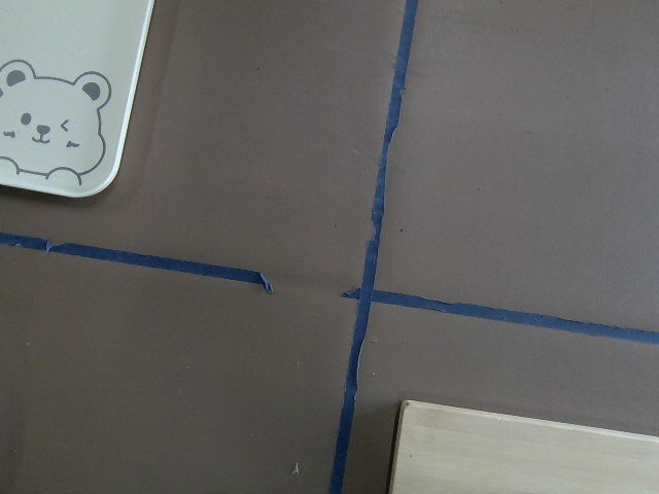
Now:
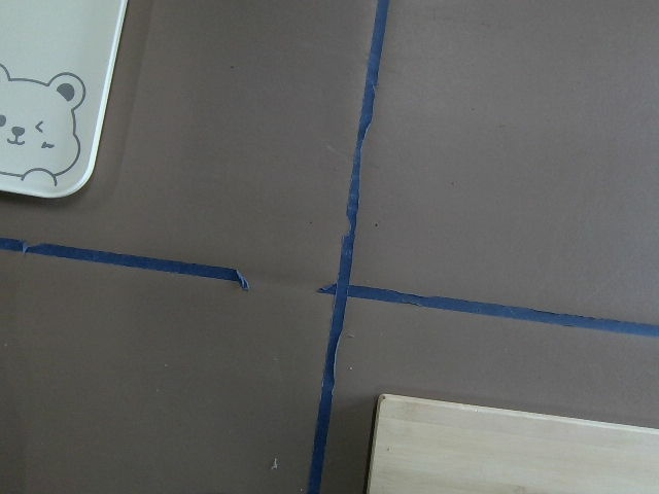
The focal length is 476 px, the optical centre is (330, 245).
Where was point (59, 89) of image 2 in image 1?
[84, 87]
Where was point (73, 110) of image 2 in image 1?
[99, 109]
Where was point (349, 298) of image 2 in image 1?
[373, 304]
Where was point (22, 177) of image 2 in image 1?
[46, 176]
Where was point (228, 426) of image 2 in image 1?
[249, 430]
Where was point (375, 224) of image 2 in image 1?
[400, 229]
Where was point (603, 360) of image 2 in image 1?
[628, 370]
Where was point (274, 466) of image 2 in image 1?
[295, 470]
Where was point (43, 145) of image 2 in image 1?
[68, 144]
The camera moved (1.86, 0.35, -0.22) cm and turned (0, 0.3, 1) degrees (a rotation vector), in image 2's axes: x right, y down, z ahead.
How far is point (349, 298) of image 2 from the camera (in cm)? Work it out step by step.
In image 1: (373, 304)
Lens distortion: small
Corrected for the turn = (373, 304) rotated by (0, -0.3, -1) degrees = (372, 303)
Disparity in x = 372 - 349 = 23 px
Pixels from centre = 372 - 330 = 42 px
Depth = (focal length × move right - pixels from centre × move ahead) / disparity = (476 × 1.86 - 42 × (-0.22)) / 23 = (885.36 - (-9.24)) / 23 = 894.6 / 23 = 38.9 cm
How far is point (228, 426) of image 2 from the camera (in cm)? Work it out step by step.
In image 1: (249, 430)
Lens distortion: small
Corrected for the turn = (249, 430) rotated by (0, -0.3, -1) degrees = (250, 432)
Disparity in x = 250 - 228 = 22 px
Pixels from centre = 250 - 330 = -80 px
Depth = (focal length × move right - pixels from centre × move ahead) / disparity = (476 × 1.86 - (-80) × (-0.22)) / 22 = (885.36 - 17.6) / 22 = 867.76 / 22 = 39.4 cm
